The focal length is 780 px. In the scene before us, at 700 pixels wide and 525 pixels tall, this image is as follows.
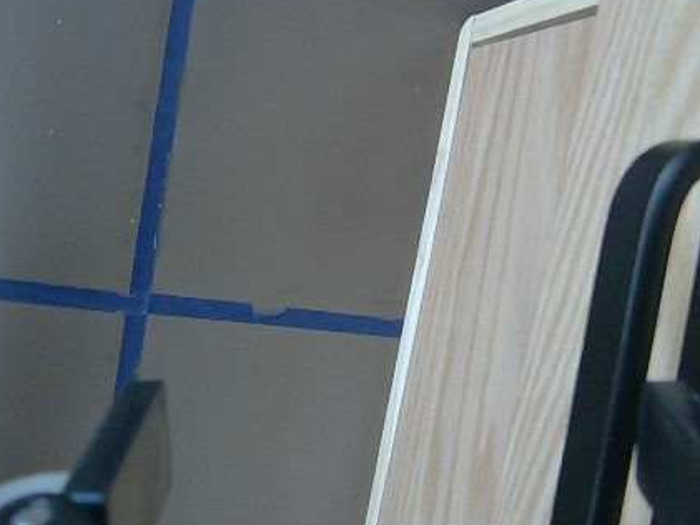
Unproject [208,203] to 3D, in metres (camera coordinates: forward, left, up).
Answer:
(0.364, 0.066, 0.028)

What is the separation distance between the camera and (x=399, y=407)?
39.0 cm

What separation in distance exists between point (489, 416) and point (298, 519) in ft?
0.477

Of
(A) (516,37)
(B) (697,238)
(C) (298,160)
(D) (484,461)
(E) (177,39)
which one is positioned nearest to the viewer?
(B) (697,238)

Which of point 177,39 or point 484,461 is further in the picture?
point 177,39

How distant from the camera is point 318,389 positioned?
39.4 centimetres

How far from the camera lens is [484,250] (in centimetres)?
32.7

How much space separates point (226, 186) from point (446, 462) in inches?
6.23

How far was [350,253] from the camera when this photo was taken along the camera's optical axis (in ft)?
1.267

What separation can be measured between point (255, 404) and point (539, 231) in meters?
0.172

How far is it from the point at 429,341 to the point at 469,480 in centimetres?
7.4

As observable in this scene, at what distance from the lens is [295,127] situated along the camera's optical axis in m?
0.368

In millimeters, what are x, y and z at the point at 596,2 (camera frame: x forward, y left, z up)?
(270, -87, 92)

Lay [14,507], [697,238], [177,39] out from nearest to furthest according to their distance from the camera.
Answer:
[14,507]
[697,238]
[177,39]

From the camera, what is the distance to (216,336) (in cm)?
37.5

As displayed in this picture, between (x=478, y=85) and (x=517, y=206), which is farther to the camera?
(x=478, y=85)

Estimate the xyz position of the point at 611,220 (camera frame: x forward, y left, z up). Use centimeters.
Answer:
(15.5, -5.2, 0.8)

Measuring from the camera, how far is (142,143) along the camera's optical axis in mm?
351

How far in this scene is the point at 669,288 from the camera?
0.662ft

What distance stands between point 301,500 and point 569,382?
0.191 m

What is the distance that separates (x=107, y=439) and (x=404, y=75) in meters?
0.290

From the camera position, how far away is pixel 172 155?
0.356 meters

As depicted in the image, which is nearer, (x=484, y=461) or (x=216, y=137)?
(x=484, y=461)
